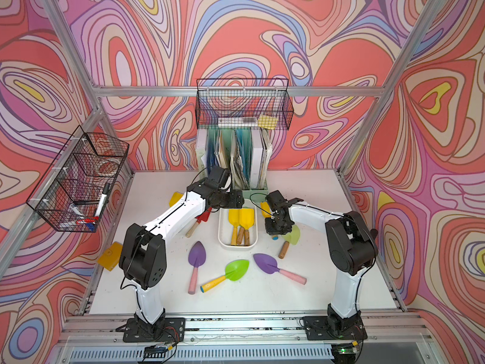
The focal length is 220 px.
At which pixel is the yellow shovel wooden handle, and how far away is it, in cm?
(247, 235), 95.8 cm
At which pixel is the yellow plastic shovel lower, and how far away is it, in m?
(265, 211), 0.827 m
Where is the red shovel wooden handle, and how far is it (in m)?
(205, 217), 1.031 m
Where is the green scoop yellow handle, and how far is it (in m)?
(235, 269), 0.881 m
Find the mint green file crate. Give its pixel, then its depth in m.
(242, 150), 0.981 m
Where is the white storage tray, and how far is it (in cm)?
(224, 227), 100.1 cm
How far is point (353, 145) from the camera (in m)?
1.126
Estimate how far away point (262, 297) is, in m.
0.824
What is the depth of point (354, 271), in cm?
52.9
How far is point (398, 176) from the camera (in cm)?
86.0
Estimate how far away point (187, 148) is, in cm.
115.9
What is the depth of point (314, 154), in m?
1.197
